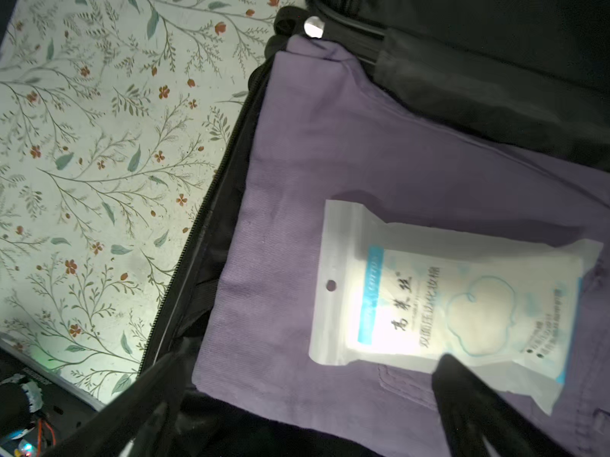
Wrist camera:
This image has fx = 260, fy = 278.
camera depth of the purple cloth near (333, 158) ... 7.7 inches
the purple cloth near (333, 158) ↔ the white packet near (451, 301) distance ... 4.8 inches
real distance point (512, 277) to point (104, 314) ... 17.0 inches
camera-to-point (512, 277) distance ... 6.0 inches
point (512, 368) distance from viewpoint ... 6.3 inches
